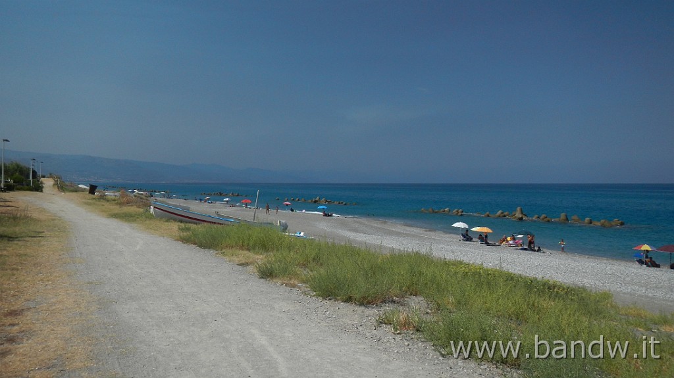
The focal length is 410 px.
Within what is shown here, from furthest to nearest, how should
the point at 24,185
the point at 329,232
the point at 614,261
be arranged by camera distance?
the point at 24,185 > the point at 329,232 > the point at 614,261

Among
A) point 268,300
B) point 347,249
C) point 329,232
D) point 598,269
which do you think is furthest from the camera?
point 329,232

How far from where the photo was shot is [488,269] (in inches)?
365

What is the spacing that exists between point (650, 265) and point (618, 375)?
21.3m

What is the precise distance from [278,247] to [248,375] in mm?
7672

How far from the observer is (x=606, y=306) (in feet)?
26.1

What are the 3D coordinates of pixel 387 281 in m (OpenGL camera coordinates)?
(0.89, -1.63, -7.32)

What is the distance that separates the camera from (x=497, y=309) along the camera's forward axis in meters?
6.08

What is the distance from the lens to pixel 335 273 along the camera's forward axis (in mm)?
7461

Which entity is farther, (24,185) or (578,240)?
(24,185)

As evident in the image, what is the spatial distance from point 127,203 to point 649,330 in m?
29.5

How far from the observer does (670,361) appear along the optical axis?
421 centimetres

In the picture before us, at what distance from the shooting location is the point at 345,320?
5.99 m

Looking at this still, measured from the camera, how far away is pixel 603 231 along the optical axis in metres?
37.3

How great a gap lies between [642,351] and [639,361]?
0.34m

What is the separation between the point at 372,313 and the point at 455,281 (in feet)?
6.01

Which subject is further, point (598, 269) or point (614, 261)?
point (614, 261)

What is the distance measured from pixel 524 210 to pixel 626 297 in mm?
54025

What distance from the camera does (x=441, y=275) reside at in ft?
26.0

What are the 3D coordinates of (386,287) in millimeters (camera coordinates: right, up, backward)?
(846, -1680, -7051)

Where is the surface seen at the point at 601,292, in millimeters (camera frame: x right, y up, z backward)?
(6268, -2461, -9805)

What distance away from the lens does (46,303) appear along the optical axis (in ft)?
20.5

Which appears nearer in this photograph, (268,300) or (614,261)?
(268,300)
